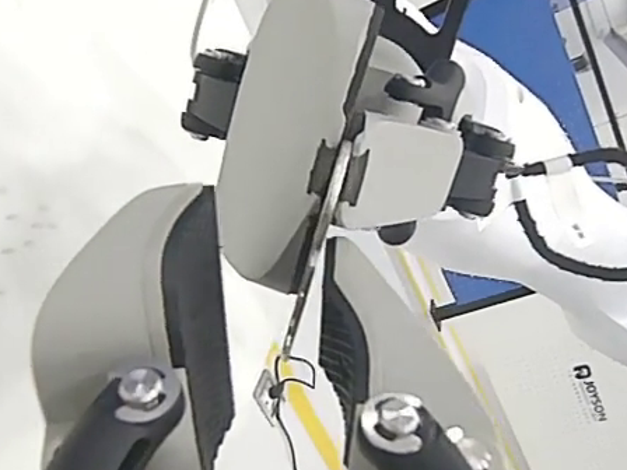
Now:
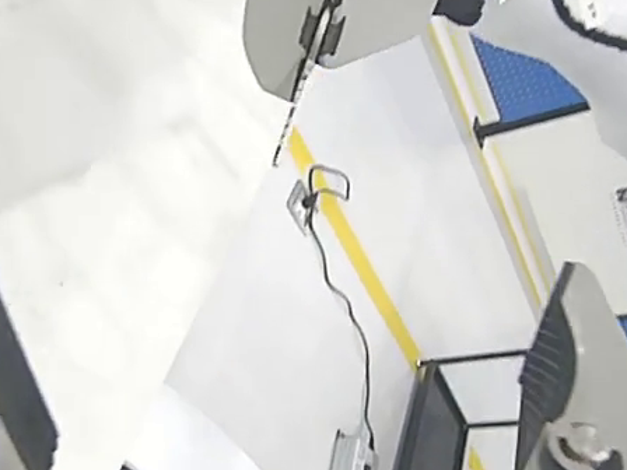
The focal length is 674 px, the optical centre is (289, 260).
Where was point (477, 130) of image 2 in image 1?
[434, 313]
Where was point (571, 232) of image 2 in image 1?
[535, 410]
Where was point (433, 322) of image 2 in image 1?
out of view
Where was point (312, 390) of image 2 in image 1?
out of view
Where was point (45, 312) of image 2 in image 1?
out of view
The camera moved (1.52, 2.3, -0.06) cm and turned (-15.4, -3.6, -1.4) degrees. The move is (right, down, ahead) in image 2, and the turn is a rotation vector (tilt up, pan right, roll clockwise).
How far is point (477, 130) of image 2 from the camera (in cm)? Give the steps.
In image 1: (434, 313)
Lens distortion: small
Corrected for the turn = (434, 313) rotated by (15.4, 3.6, 1.4) degrees = (483, 134)
Parallax in x = 483 − 477 = 6 px, too small to triangulate
Depth ≈ 353.5 cm
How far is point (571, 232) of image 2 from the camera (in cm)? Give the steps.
In image 1: (535, 410)
Lens distortion: small
Corrected for the turn = (535, 410) rotated by (15.4, 3.6, 1.4) degrees = (576, 234)
Parallax in x = 576 − 571 = 5 px, too small to triangulate
Depth ≈ 400.5 cm
